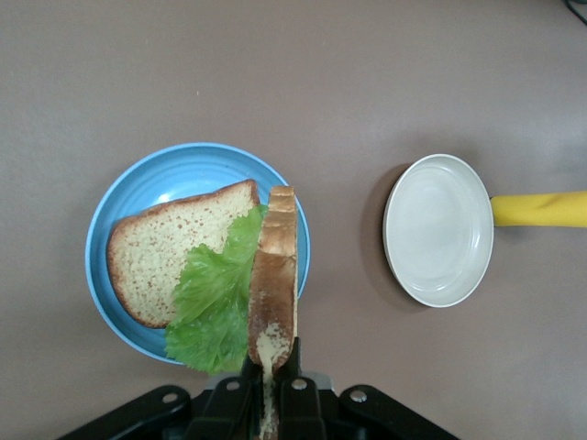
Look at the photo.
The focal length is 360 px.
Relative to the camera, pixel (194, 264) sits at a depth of 308 millimetres.
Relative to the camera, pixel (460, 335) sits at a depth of 510 millimetres.
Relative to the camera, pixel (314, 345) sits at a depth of 398 millimetres.
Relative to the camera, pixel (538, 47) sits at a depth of 603 millimetres.
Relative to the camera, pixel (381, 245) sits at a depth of 443 millimetres.
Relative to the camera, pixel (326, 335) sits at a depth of 405 millimetres.
